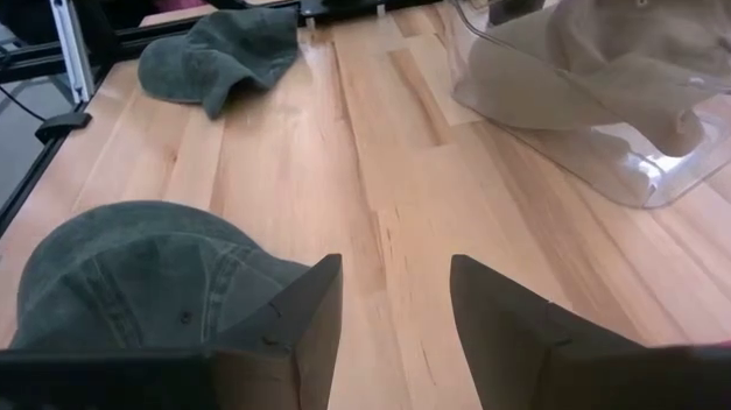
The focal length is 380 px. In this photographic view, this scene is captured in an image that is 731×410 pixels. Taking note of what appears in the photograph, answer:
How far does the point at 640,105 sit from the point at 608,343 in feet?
0.855

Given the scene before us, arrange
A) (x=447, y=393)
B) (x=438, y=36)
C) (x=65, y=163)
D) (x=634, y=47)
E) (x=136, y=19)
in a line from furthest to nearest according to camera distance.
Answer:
1. (x=136, y=19)
2. (x=438, y=36)
3. (x=65, y=163)
4. (x=634, y=47)
5. (x=447, y=393)

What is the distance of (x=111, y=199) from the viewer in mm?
344

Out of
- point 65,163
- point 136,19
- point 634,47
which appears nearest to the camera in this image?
point 634,47

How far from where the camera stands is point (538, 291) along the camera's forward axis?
24.1 cm

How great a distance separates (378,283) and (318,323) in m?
0.190

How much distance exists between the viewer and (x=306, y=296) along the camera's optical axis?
7.6 cm

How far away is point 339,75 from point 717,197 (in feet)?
1.200

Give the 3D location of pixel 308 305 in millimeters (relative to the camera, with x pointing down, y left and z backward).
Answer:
(19, 11, -72)

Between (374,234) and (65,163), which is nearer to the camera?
(374,234)

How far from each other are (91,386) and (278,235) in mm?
263

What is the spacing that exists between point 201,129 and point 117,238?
0.195 metres

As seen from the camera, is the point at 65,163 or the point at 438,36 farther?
the point at 438,36

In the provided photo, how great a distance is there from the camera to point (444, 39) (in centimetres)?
47.7

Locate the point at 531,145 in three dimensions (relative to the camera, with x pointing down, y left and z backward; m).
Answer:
(-0.053, -0.145, -0.332)

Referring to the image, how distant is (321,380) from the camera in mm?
78

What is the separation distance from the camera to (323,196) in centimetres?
31.8

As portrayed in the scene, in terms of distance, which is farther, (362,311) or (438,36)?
(438,36)

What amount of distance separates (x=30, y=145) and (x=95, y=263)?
1.036 ft

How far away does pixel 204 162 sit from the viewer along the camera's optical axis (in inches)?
14.40

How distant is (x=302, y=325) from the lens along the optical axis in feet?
0.211

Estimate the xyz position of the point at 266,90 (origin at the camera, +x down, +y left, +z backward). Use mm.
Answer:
(-133, 115, -441)

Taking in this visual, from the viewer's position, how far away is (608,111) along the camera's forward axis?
0.284 metres
